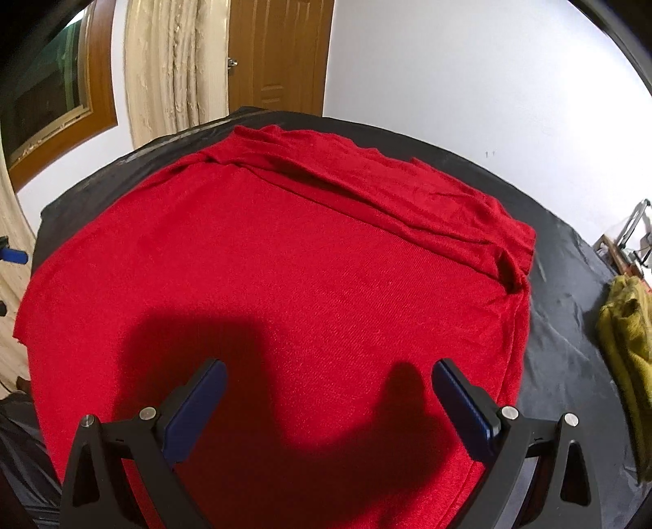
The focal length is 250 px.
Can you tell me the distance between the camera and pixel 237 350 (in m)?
0.129

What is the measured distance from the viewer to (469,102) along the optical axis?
105.0cm

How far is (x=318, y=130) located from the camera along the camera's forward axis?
448 millimetres

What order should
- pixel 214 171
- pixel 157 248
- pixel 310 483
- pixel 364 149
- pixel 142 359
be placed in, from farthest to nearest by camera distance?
pixel 364 149
pixel 214 171
pixel 157 248
pixel 142 359
pixel 310 483

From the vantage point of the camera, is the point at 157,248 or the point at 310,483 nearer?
the point at 310,483

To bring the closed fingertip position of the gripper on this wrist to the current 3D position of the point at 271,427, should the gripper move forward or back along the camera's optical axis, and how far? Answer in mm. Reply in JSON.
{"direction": "back", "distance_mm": 24}

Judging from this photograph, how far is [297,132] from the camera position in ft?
1.169

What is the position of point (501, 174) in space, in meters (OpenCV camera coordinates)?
(1.083, -0.716, 1.197)

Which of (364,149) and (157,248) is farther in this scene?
(364,149)

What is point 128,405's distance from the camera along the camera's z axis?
0.097 m

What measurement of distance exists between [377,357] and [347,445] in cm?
5.1

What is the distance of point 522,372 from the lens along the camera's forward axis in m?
0.135

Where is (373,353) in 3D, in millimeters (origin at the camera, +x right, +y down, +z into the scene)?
(24, 36, 134)

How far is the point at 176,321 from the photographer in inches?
5.30

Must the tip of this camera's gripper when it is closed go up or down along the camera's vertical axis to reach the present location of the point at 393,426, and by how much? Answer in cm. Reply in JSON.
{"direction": "down", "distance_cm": 3.2}

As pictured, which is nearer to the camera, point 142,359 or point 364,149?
point 142,359

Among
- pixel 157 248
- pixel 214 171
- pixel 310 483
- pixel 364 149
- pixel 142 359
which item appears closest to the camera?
pixel 310 483

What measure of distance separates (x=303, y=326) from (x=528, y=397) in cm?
16.2

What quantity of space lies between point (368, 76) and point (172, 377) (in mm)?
1995

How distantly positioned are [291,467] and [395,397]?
6.3cm

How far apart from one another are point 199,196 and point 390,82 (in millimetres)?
1756

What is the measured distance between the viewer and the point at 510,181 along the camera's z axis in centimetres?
118.0

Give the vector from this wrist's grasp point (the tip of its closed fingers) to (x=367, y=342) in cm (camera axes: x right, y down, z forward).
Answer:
(2.0, -0.6, 0.9)

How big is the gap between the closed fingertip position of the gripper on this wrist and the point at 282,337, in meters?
0.030

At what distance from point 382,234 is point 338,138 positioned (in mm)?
267

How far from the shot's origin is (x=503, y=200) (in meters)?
0.324

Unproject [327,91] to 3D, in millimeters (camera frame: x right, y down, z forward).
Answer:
(-20, -1565, 1556)
